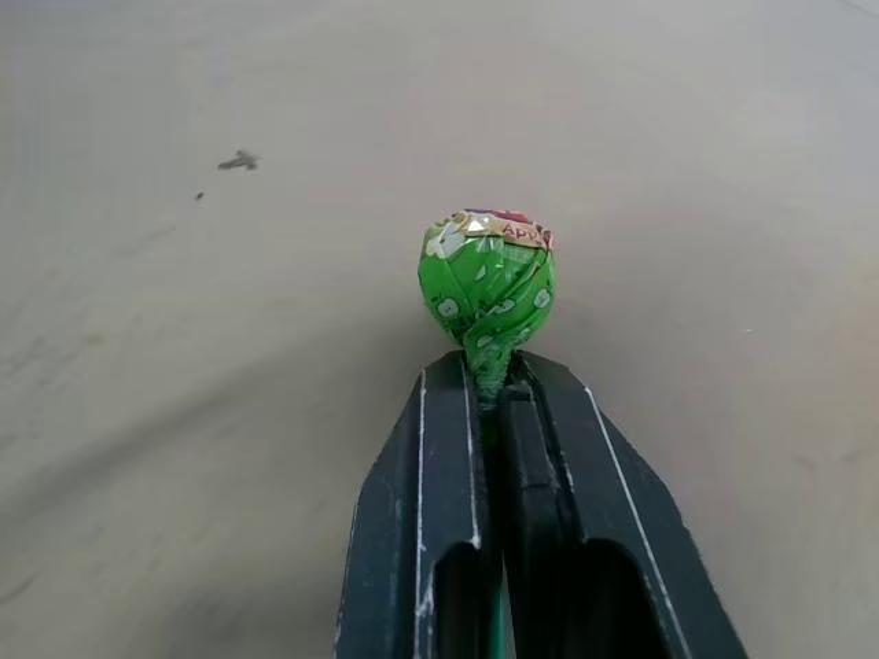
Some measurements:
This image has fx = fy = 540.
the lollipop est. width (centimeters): 2
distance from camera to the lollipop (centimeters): 9
